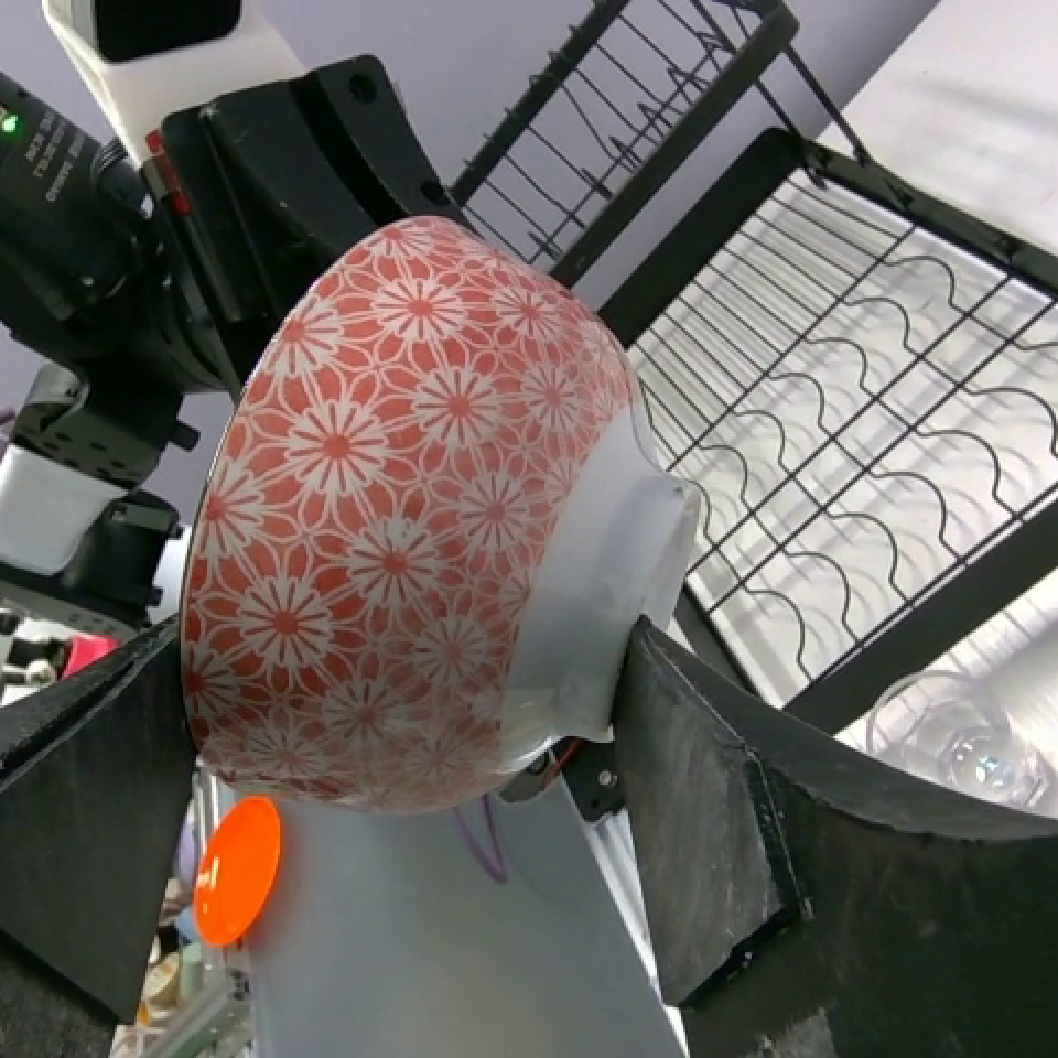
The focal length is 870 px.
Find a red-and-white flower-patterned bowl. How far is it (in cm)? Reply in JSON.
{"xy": [444, 523], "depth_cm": 11.9}
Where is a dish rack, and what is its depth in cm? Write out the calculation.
Location: (884, 384)
Edges: (501, 128), (1041, 579)
Apparent size = √((1041 - 501)² + (579 - 128)²) = 704 px
Real size ≈ 45.8 cm
Distance from the camera = focal length · real size / apparent size = 870 · 45.8 / 704 = 56.6 cm
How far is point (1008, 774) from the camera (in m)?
0.433
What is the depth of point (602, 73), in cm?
63.7
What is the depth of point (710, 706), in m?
0.105
